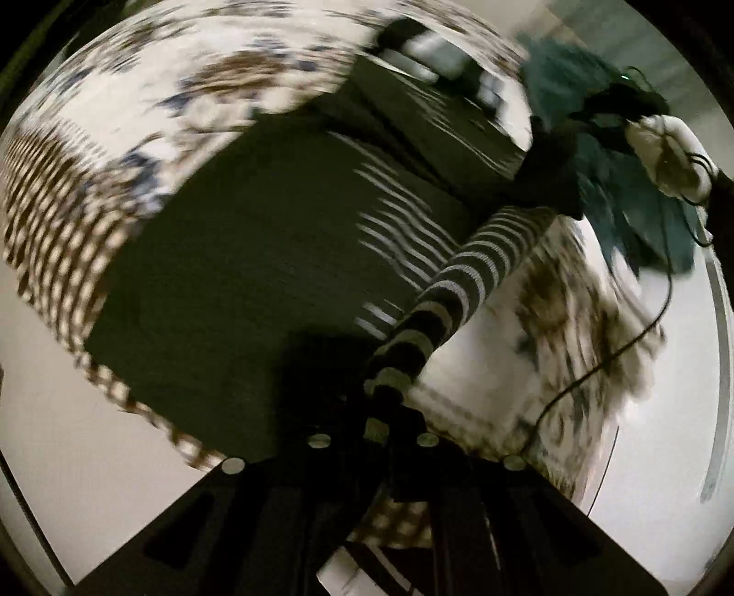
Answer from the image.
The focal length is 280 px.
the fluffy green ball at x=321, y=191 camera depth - Not found
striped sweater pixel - x=257, y=257
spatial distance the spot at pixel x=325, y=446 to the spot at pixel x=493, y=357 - 25.7 cm
